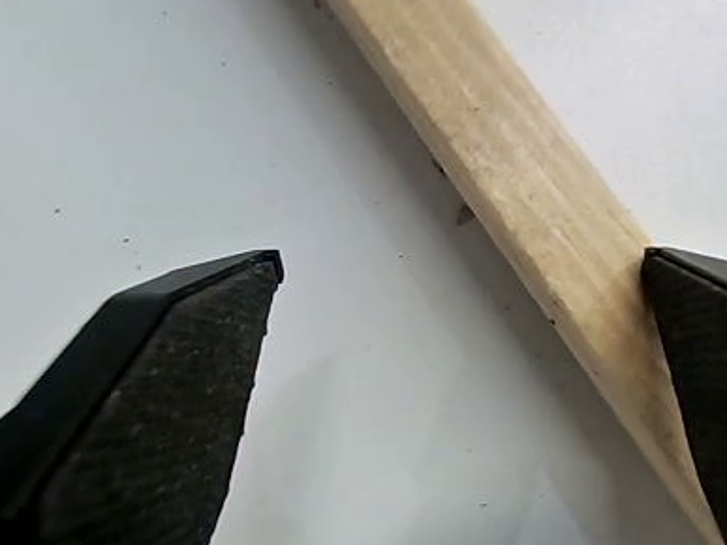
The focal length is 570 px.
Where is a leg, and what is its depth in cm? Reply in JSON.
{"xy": [444, 96], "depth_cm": 10.8}
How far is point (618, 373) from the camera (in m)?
0.092
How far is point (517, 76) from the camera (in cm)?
10.8
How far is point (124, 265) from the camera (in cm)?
13.4
